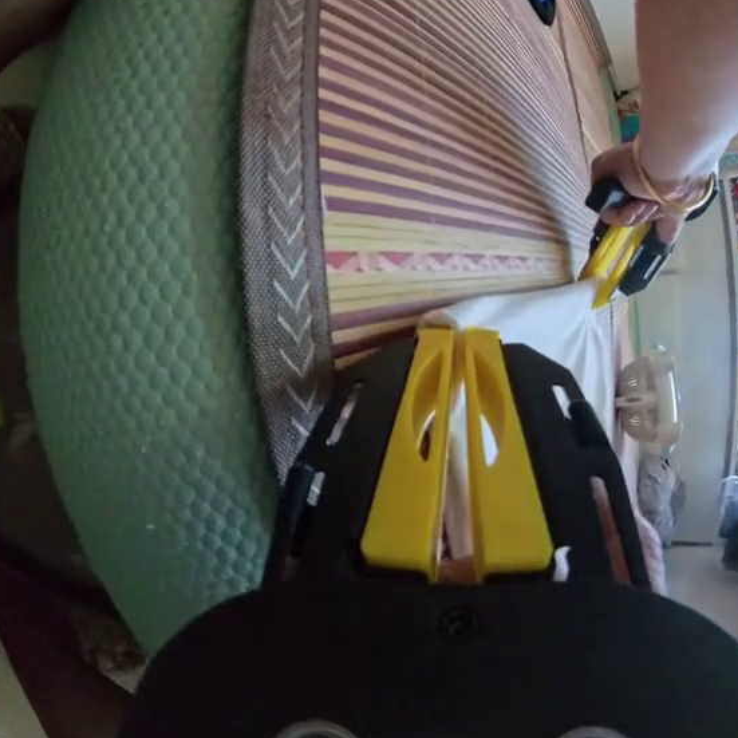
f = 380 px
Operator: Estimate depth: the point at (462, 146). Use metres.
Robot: approximately 0.293 metres
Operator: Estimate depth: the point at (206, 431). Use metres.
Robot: approximately 0.178 metres
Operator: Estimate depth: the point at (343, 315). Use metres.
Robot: approximately 0.217 metres
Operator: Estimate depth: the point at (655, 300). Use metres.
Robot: approximately 1.976 metres
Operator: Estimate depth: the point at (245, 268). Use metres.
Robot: approximately 0.177 metres
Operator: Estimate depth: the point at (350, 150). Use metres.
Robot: approximately 0.206 metres
